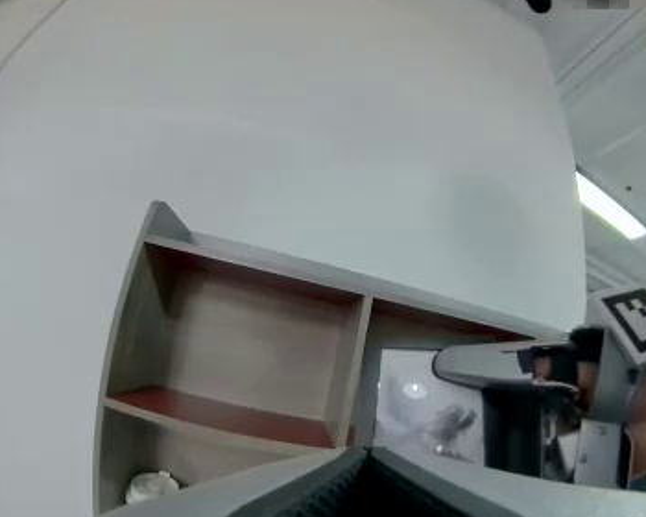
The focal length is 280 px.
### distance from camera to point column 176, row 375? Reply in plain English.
Estimated at 417 mm.

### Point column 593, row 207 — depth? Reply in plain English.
Roughly 1430 mm.

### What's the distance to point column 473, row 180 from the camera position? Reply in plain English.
The depth is 618 mm.

